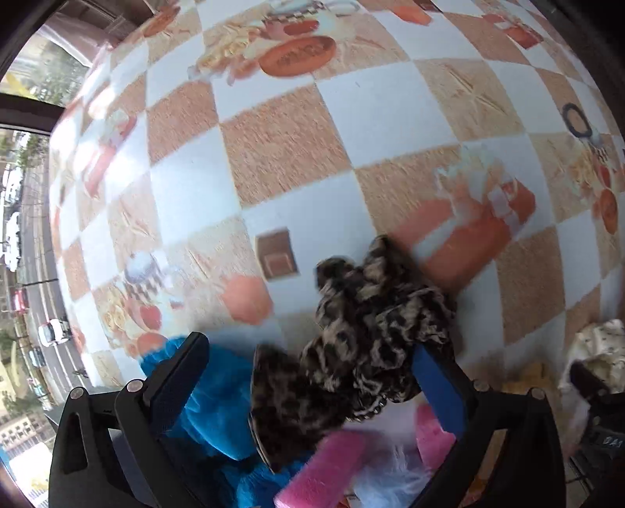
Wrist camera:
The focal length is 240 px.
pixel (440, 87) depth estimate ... 99 mm
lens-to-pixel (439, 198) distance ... 109 mm
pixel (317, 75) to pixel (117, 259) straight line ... 205 mm
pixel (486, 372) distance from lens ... 111 mm
